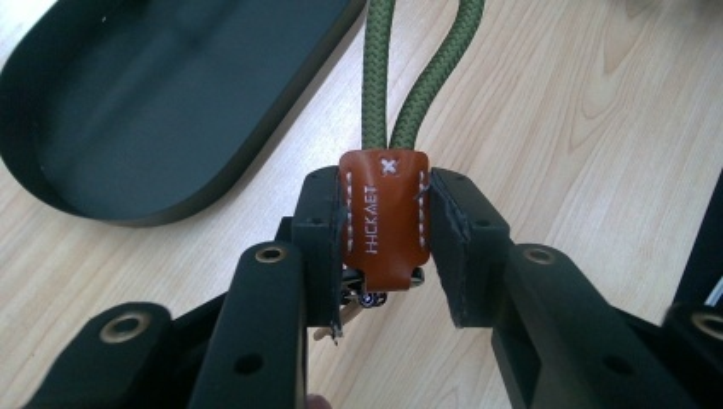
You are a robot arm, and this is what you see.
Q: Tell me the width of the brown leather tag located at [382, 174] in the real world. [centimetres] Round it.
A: Just about 2 cm.
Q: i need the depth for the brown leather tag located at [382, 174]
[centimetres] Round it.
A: Looks like 9 cm.
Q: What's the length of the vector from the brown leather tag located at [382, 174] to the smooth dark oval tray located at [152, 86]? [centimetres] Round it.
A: They're about 24 cm apart.
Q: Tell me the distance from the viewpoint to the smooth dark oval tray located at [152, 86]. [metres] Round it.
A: Roughly 0.26 m.
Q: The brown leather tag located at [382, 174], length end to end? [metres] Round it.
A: 0.03 m, roughly.
